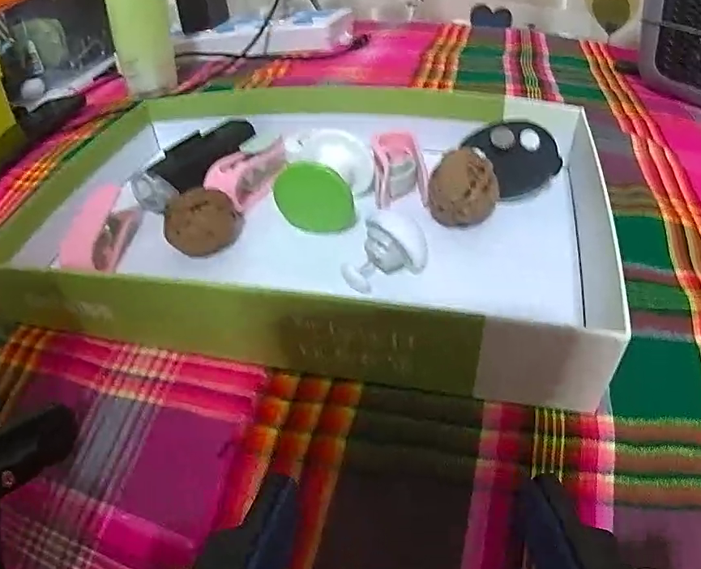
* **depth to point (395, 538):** 11 cm
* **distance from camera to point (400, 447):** 13 cm
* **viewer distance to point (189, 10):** 44 cm
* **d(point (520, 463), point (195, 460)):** 9 cm
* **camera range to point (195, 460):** 13 cm
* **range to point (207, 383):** 15 cm
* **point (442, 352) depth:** 13 cm
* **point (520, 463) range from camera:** 12 cm
